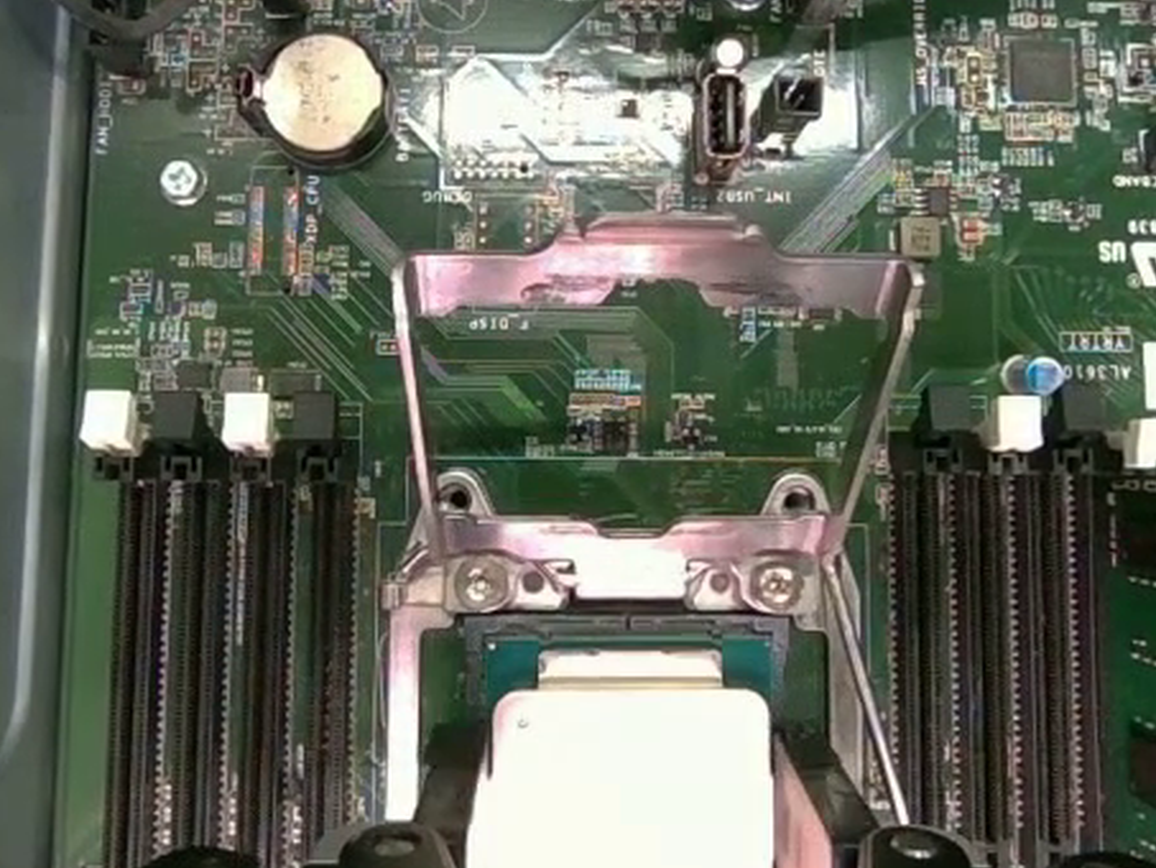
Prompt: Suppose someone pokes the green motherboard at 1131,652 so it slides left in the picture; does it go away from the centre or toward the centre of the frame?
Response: Toward the centre

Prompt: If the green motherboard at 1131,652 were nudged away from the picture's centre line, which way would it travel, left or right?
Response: Right

